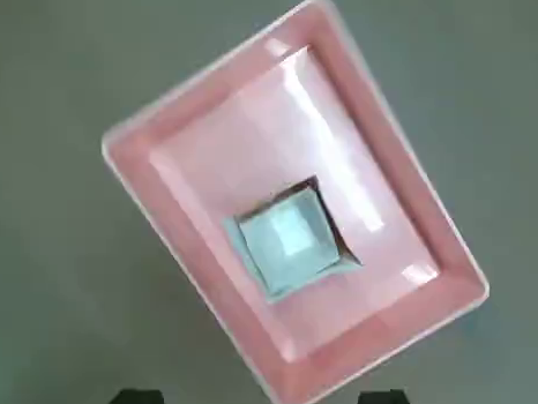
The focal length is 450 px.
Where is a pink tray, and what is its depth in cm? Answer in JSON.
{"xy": [290, 110], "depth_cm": 49.2}
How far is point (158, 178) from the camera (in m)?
0.493
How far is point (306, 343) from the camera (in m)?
0.540
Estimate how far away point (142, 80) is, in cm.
48.5
